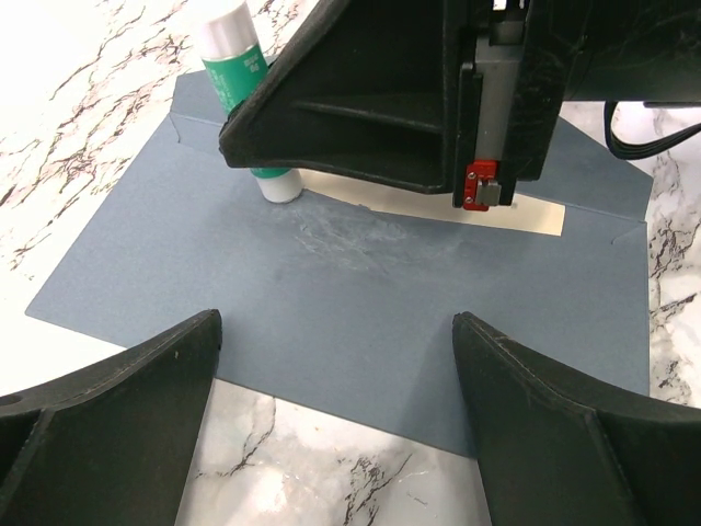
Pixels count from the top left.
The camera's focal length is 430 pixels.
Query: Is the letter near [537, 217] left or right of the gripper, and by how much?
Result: 8.2 cm right.
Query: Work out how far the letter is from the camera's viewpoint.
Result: 17.5 cm.
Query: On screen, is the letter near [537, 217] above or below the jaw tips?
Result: Above.
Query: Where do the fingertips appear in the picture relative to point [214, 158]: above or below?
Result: Below.
